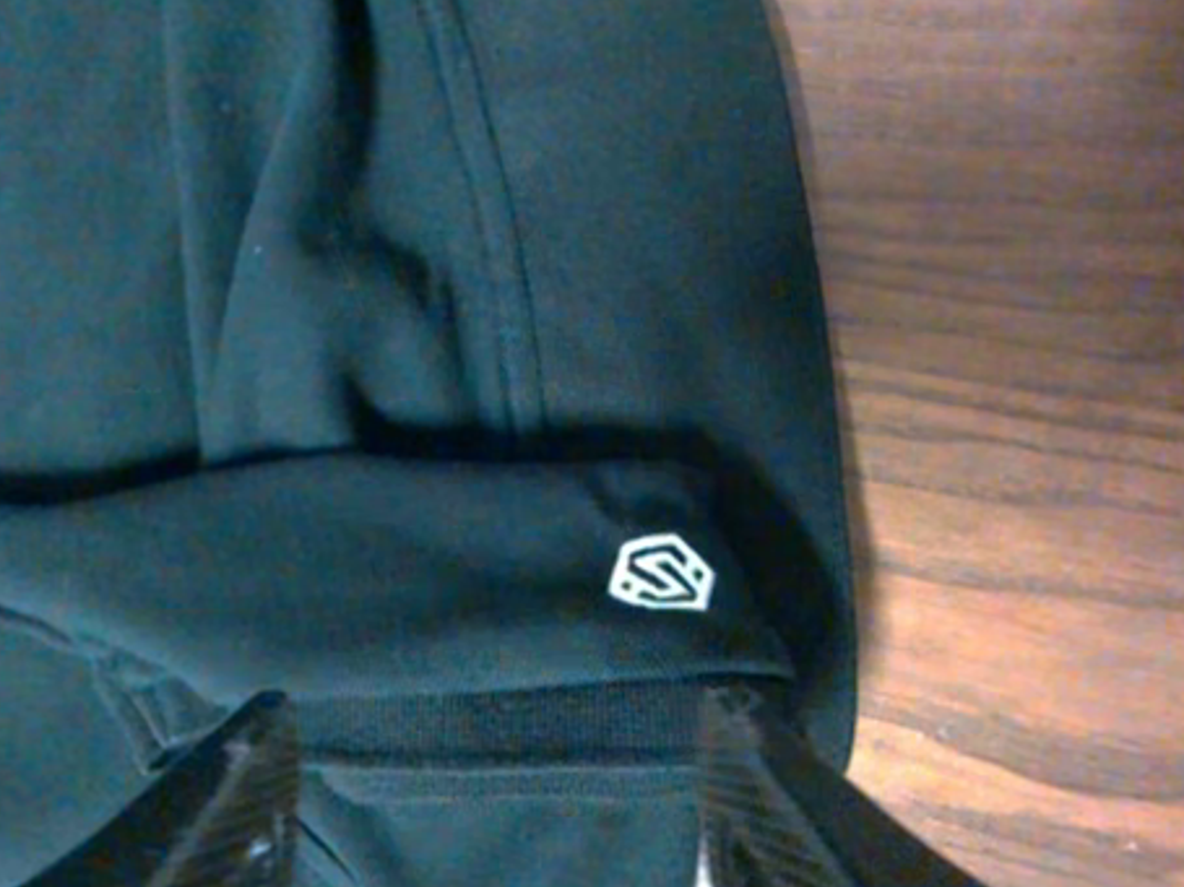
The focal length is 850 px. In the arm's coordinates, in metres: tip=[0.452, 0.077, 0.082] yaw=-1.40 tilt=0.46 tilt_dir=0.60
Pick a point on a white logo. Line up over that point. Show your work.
White logo: at (664, 578)
Going straight down, the gripper lands at: (563, 630)
Offset right in the image ~ 0.018 m
Offset up in the image ~ 0.010 m
Image right, in the arm's axes = (cos(yaw), sin(yaw)) = (cos(-1.40), sin(-1.40)) = (0.170, -0.985)
Image up, in the arm's axes = (-sin(yaw), cos(yaw)) = (0.985, 0.170)
Move = offset right * image right + offset up * image up = 0.018 * (0.170, -0.985) + 0.010 * (0.985, 0.170) = (0.013, -0.016) m
Target = tip + move = (0.452, 0.077) + (0.013, -0.016) = (0.465, 0.061) m
Length of the move = sqrt(0.013**2 + (-0.016)**2) = 0.021 m
Lined up before moving (within 0.02 m)? 0.021 >= 0.02, so no
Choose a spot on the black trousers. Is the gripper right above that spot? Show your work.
Black trousers: at (248, 310)
Going straight down, the gripper lands at: (563, 630)
Offset right in the image ~ -0.072 m
Offset up in the image ~ 0.064 m
Image right, in the arm's axes = (cos(yaw), sin(yaw)) = (cos(-1.40), sin(-1.40)) = (0.170, -0.985)
Image up, in the arm's axes = (-sin(yaw), cos(yaw)) = (0.985, 0.170)
Move = offset right * image right + offset up * image up = -0.072 * (0.170, -0.985) + 0.064 * (0.985, 0.170) = (0.051, 0.082) m
Target = tip + move = (0.452, 0.077) + (0.051, 0.082) = (0.503, 0.159) m
Length of the move = sqrt(0.051**2 + 0.082**2) = 0.097 m
Lined up (within 0.02 m)? 0.097 >= 0.02, so no
